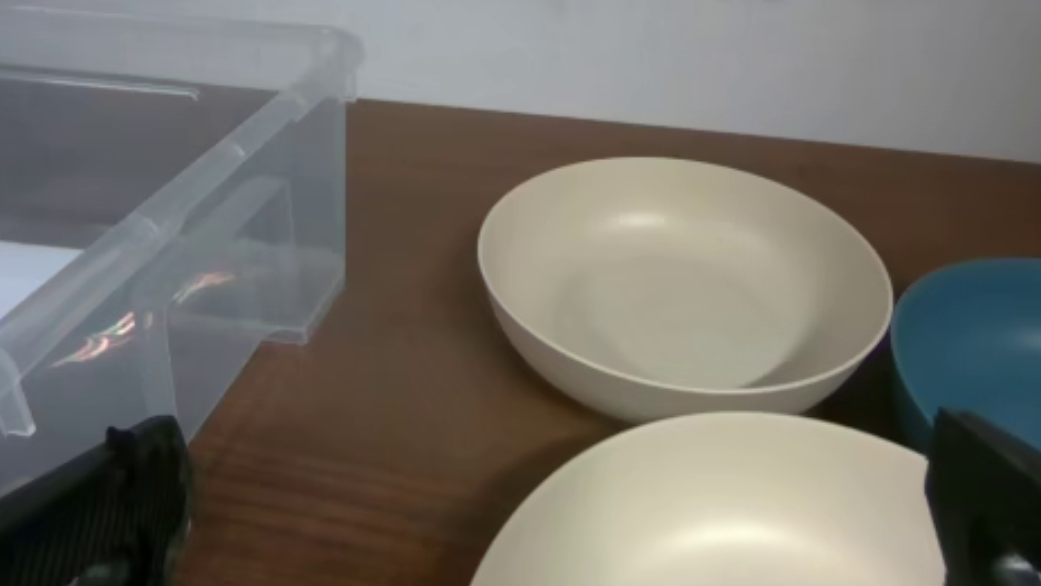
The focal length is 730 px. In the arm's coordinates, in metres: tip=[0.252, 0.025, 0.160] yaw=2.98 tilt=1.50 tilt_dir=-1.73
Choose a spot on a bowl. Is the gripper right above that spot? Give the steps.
Bowl: pixel (689, 290)
Going straight down, the gripper lands: below the picture
Offset right in the picture: about 0.090 m
Offset up in the picture: about 0.269 m
Picture right, in the arm's axes = (cos(yaw), sin(yaw)) = (cos(2.98), sin(2.98)) = (-0.987, 0.161)
Picture up, in the arm's axes = (-sin(yaw), cos(yaw)) = (-0.161, -0.987)
Move = offset right * picture right + offset up * picture up = 0.090 * (-0.987, 0.161) + 0.269 * (-0.161, -0.987) = (-0.132, -0.251) m
Goal = tip + move = (0.252, 0.025) + (-0.132, -0.251) = (0.120, -0.226) m
Length of the move = sqrt((-0.132)^2 + (-0.251)^2) = 0.284 m
Lined up (within 0.02 m)? 0.284 >= 0.02, so no
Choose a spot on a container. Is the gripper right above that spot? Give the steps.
Container: pixel (86, 158)
Going straight down, the gripper lands: below the picture
Offset right in the picture: about -0.257 m
Offset up in the picture: about 0.303 m
Picture right, in the arm's axes = (cos(yaw), sin(yaw)) = (cos(2.98), sin(2.98)) = (-0.987, 0.161)
Picture up, in the arm's axes = (-sin(yaw), cos(yaw)) = (-0.161, -0.987)
Move = offset right * picture right + offset up * picture up = -0.257 * (-0.987, 0.161) + 0.303 * (-0.161, -0.987) = (0.205, -0.340) m
Goal = tip + move = (0.252, 0.025) + (0.205, -0.340) = (0.457, -0.315) m
Length of the move = sqrt(0.205^2 + (-0.340)^2) = 0.397 m
Lined up (within 0.02 m)? 0.397 >= 0.02, so no
